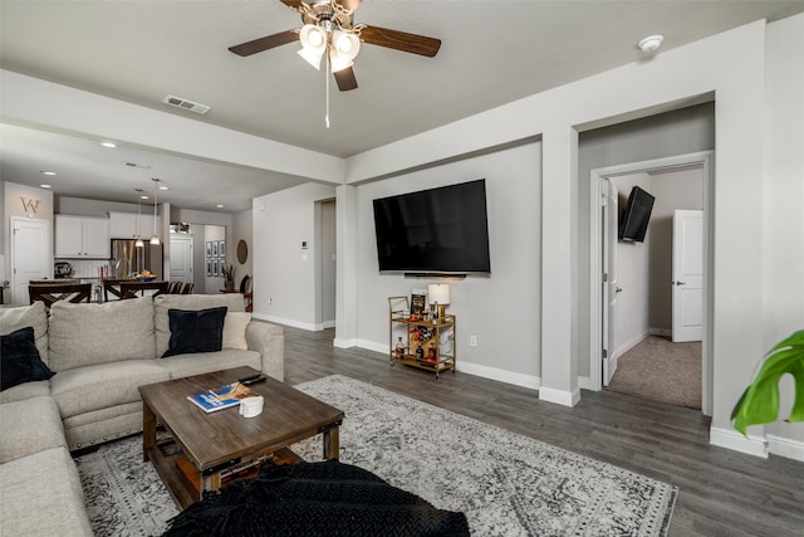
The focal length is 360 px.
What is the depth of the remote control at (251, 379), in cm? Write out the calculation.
Opposite edges: (239, 383), (264, 376)
Actual size across the line of sight ≈ 17.6 cm
Size in the image = √((264 - 239)² + (383 - 376)²) = 26 px
Distance from the camera = focal length × actual size / size in the image = 360 × 17.6 / 26 = 243.7 cm
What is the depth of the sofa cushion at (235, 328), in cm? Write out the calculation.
Opposite edges: (237, 311), (237, 349)
Actual size across the line of sight ≈ 35.6 cm
Size in the image = 349 - 311 = 38 px
Distance from the camera = focal length × actual size / size in the image = 360 × 35.6 / 38 = 337.3 cm
